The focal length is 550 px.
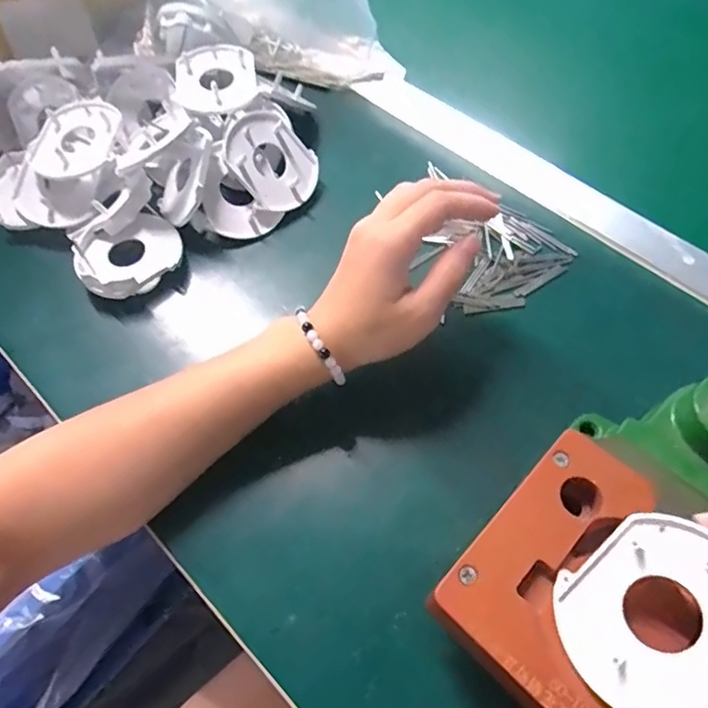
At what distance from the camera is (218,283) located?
1.260ft

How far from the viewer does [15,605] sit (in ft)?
1.381

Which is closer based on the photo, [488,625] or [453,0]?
[488,625]

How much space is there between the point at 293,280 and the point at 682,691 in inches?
12.05

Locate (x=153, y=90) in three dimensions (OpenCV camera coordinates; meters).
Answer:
(-0.149, -0.196, 0.413)

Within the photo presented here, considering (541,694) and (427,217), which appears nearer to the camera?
(541,694)

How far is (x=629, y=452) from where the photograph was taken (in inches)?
10.95

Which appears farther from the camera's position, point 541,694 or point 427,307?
point 427,307

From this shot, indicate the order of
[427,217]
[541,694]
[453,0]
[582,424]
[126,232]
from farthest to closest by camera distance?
[453,0] > [126,232] > [582,424] > [427,217] > [541,694]

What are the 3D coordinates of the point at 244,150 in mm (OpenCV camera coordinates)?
(-78, -144, 392)

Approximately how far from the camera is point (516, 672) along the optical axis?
20.4 centimetres

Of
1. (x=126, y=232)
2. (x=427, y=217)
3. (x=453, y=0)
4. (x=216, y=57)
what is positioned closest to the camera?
(x=427, y=217)

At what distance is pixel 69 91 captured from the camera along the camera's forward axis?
0.427m

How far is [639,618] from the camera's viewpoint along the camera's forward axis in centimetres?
20.5

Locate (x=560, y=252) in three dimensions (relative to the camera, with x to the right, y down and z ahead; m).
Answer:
(0.145, -0.071, 0.389)

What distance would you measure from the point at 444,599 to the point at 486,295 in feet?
0.697

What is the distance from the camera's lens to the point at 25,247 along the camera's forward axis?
1.282ft

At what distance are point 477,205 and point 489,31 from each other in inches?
62.74

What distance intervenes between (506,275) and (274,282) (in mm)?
161

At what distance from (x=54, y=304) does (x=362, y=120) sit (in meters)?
0.285

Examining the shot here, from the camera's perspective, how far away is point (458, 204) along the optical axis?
0.283 metres

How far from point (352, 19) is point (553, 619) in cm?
54.2

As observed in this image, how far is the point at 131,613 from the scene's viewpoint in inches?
19.85
